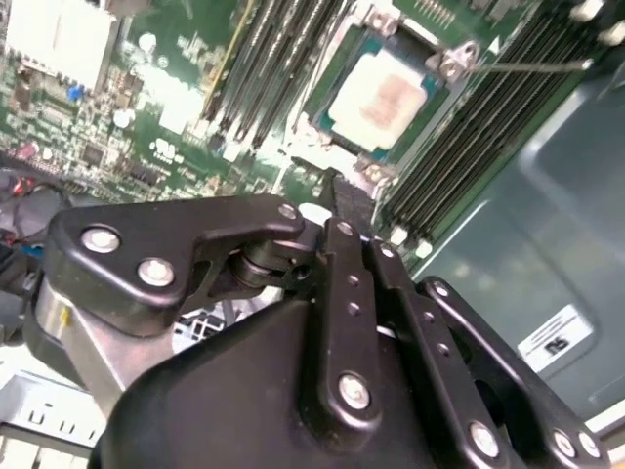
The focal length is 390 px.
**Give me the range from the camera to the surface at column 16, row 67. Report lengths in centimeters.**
20.9 cm

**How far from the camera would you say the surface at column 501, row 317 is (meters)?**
0.191 m

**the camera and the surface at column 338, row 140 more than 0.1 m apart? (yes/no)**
Yes

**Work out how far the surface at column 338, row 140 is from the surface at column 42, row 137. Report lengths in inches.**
7.0 in

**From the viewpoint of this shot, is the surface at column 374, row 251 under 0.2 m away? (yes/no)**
Yes

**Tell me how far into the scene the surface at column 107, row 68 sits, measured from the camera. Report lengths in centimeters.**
20.9 cm

